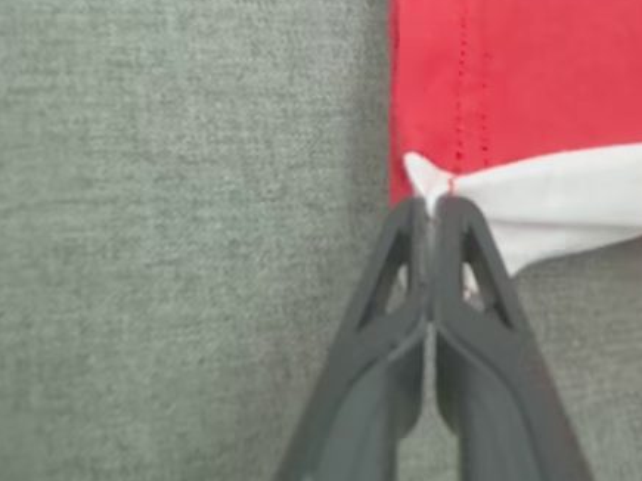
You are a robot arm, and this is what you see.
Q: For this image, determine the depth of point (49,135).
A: 4.4 in.
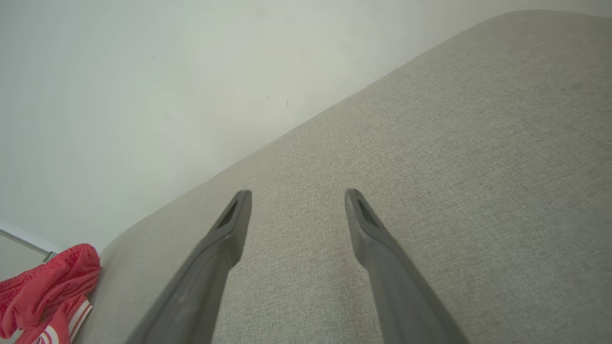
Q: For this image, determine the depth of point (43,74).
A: 18.9 in.
